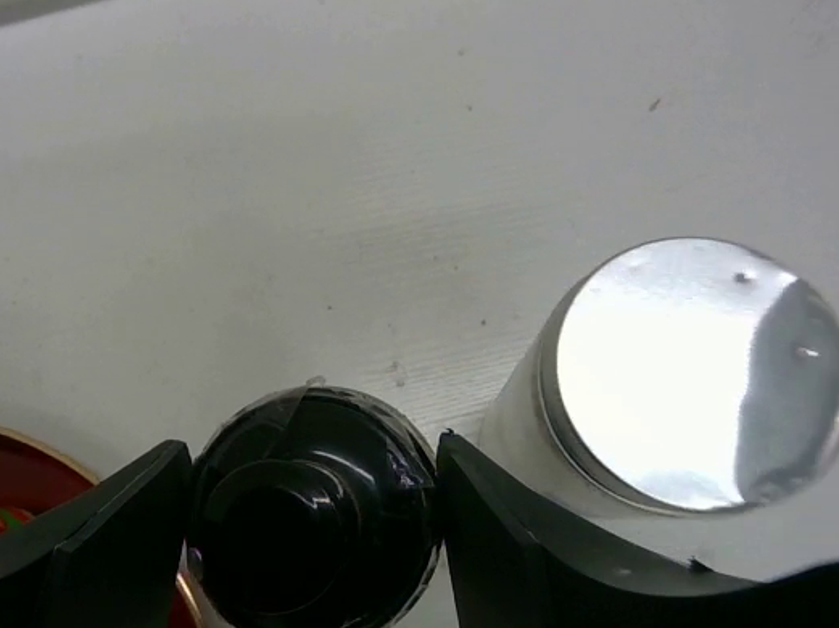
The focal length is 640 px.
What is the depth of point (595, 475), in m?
0.130
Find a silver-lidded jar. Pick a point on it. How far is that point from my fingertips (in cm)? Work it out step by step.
Where the fingertips would meet: pixel (313, 453), depth: about 14.9 cm
Silver-lidded jar: pixel (680, 382), depth: about 12.3 cm
Forward = object depth - fingertip depth = 12.3 - 14.9 = -2.6 cm
Right of the fingertips: about 7.3 cm
Down from the fingertips: about -1.7 cm
Straight-line distance = sqrt(forward^2 + right^2 + down^2) = sqrt((-2.6)^2 + 7.3^2 + (-1.7)^2) = 7.9 cm
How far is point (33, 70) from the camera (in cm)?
34.4
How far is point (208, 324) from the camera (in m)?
0.298
